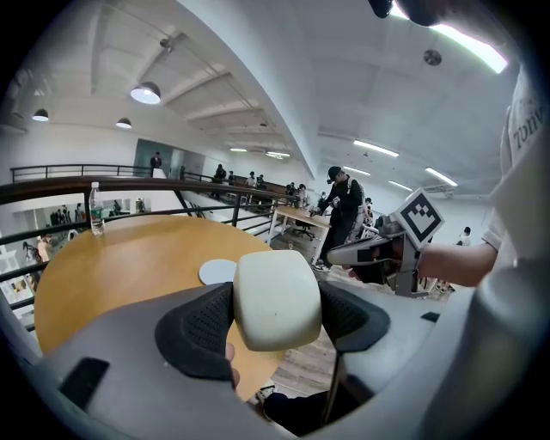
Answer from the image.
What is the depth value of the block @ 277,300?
6.8 cm
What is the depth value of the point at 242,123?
483.0 cm
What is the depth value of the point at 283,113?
169.0 cm
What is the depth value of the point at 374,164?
520.1 cm
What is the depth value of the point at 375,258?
17.5 cm
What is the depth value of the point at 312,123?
328.7 cm
